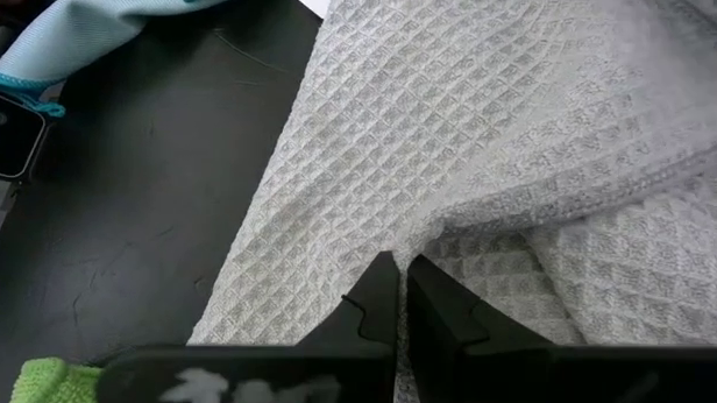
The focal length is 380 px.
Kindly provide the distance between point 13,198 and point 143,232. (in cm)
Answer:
approx. 11.5 centimeters
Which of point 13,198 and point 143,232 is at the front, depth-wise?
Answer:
point 143,232
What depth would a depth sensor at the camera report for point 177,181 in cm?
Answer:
approx. 18.5 centimeters
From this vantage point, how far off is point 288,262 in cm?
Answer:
approx. 12.5 centimeters
